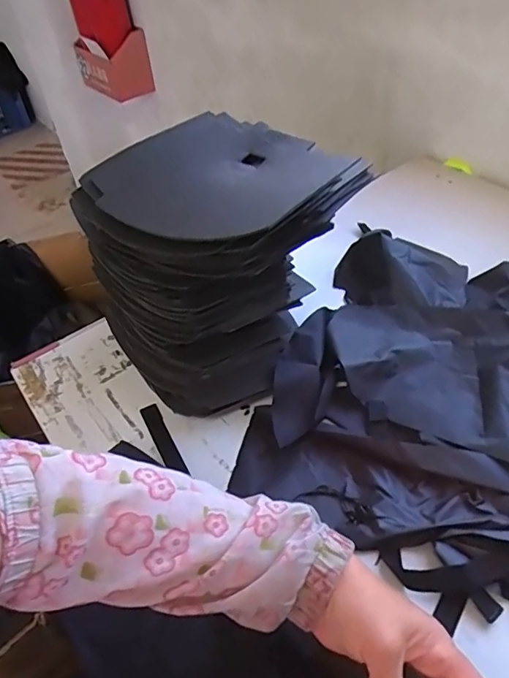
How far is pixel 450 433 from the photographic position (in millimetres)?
529

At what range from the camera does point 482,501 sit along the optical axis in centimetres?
48.5

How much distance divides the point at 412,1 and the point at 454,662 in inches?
38.75

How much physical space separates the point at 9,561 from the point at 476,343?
20.49 inches

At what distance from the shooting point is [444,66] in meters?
0.89

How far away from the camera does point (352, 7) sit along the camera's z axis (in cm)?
100.4

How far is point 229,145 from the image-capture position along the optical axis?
0.57 metres

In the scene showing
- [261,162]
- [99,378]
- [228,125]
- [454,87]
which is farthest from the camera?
[454,87]

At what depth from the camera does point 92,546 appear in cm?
31.3

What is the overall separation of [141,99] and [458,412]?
163.9 cm

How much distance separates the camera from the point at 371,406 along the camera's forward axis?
0.58m

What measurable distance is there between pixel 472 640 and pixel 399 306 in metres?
0.40

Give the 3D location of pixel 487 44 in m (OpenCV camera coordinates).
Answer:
(0.390, -0.493, 0.825)

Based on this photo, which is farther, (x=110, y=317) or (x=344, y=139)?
(x=344, y=139)

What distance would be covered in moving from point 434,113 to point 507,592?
839 millimetres

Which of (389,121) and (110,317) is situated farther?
(389,121)

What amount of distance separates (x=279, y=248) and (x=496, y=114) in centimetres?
62.5

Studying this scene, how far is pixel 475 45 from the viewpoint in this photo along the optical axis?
0.84 metres

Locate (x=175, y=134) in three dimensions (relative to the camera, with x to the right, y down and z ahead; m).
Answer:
(-0.093, -0.242, 0.582)

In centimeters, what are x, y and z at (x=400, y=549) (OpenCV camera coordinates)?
(13.9, 20.0, 46.8)

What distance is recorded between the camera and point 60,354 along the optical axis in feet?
2.27

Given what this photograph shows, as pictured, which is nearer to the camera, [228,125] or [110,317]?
[228,125]

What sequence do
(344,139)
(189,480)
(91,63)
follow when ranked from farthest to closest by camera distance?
1. (91,63)
2. (344,139)
3. (189,480)
